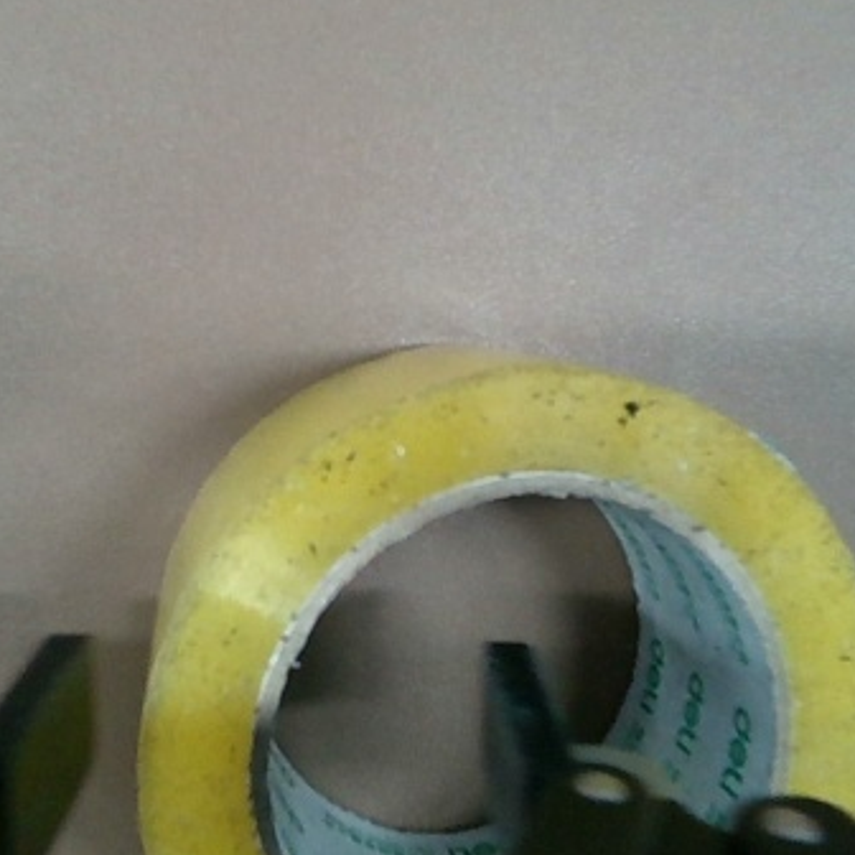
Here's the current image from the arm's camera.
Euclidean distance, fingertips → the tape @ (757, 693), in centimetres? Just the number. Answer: 7
